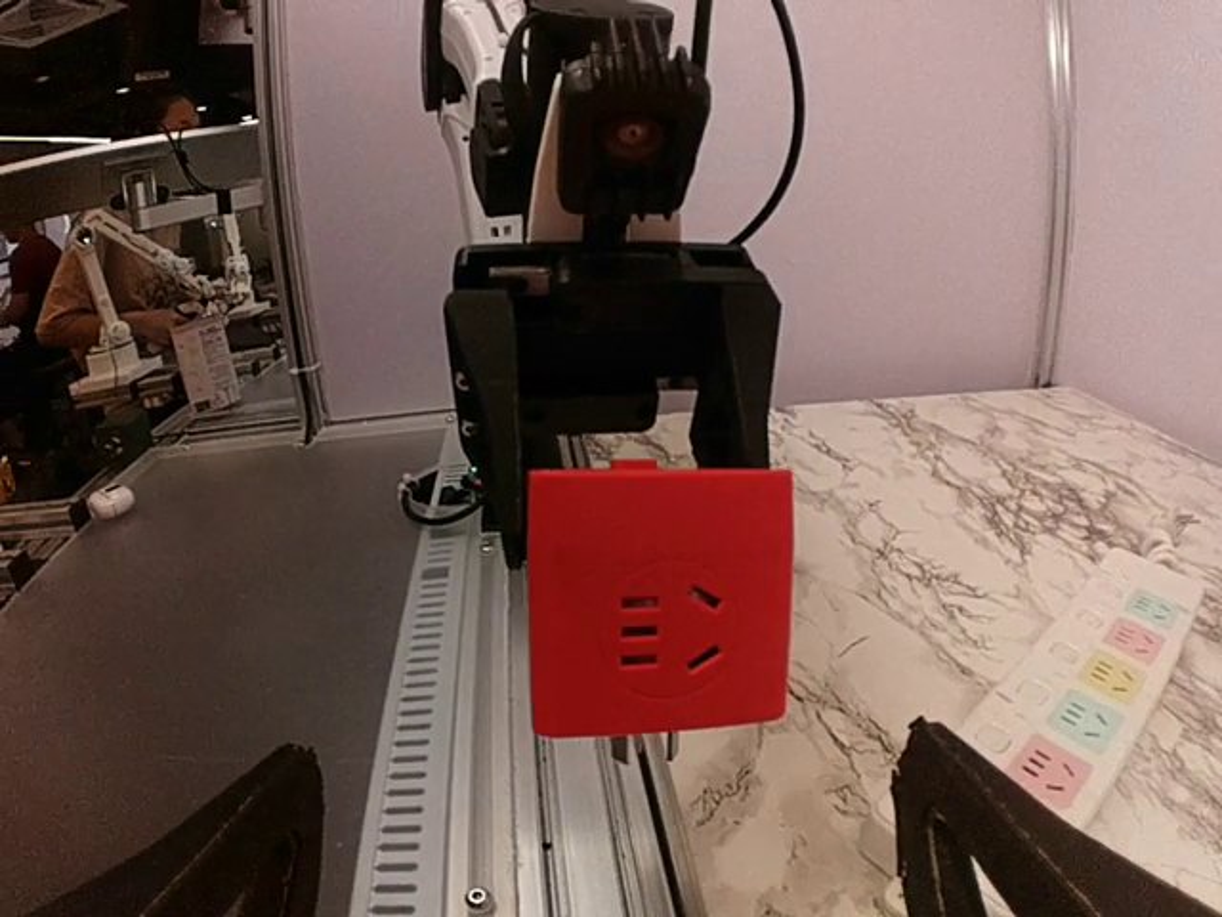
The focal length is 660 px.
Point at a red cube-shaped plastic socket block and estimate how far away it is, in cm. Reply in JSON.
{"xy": [659, 568], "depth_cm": 13.5}
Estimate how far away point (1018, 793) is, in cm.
6.8
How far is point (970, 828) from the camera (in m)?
0.069
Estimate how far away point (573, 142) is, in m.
0.149
